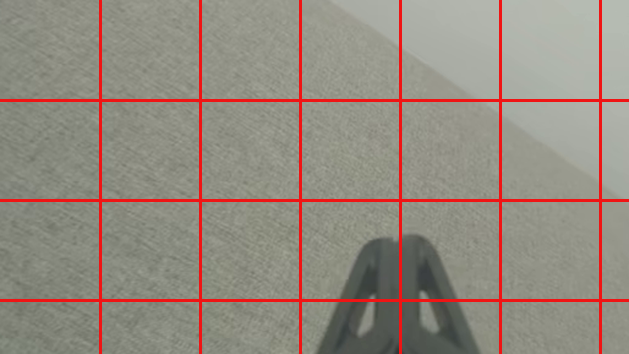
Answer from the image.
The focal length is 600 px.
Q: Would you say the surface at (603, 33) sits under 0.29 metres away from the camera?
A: No
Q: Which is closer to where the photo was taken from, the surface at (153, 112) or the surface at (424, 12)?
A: The surface at (153, 112) is the nearer one.
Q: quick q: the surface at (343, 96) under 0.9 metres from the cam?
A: Yes
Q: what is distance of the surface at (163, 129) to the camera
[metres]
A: 0.271 metres from the camera.
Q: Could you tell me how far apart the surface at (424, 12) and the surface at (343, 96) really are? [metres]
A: 0.341 metres
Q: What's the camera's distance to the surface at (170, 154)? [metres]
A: About 0.263 metres from the camera.
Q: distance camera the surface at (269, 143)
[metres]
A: Roughly 0.297 metres.
